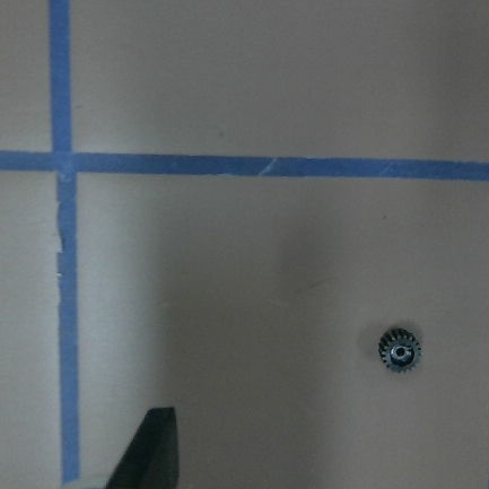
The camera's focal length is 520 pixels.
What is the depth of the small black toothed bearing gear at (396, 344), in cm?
28.4
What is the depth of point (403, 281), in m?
0.284
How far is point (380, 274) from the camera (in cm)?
28.3
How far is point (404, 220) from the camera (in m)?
0.279
